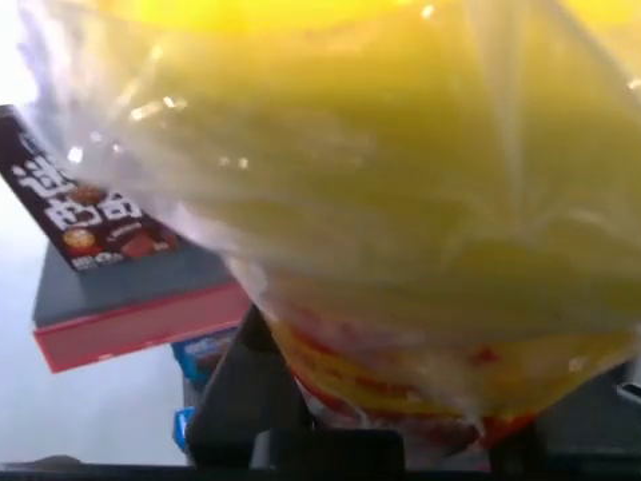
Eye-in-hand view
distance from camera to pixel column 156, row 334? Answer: 0.374 m
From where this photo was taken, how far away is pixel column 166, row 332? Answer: 0.375 m
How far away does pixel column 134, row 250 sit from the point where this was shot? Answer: 0.384 m
